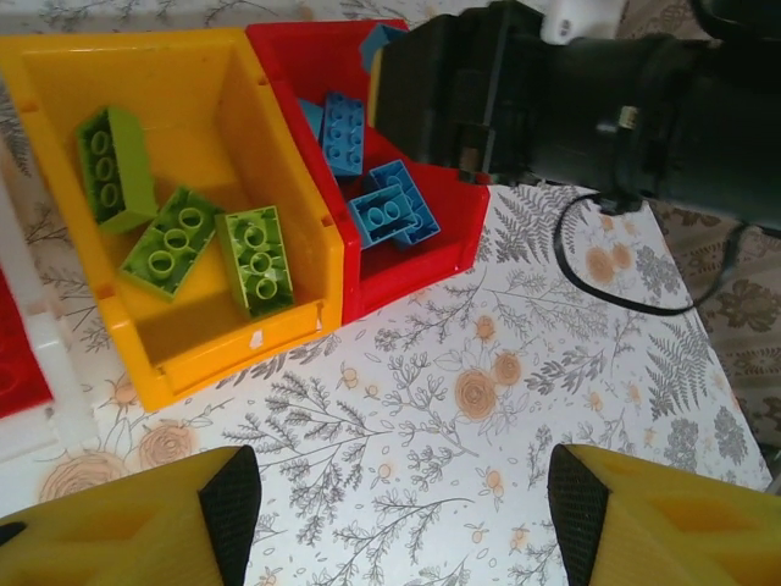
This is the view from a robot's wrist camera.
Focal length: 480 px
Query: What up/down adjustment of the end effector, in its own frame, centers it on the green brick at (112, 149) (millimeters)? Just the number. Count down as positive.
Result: -29
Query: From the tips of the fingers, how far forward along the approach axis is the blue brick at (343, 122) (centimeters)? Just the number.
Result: 30
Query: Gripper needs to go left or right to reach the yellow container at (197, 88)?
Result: left
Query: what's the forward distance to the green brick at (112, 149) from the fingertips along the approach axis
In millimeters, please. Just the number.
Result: 202
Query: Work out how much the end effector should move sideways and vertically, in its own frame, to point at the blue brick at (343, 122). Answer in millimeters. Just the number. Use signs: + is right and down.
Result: [-41, -33]
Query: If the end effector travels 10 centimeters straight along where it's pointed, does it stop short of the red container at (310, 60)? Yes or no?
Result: yes
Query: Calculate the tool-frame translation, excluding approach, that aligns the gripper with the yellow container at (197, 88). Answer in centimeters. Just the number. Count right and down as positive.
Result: [-12, -6]
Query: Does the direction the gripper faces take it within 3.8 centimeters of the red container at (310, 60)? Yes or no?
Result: no
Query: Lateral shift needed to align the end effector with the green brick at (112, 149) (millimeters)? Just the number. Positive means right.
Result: -160
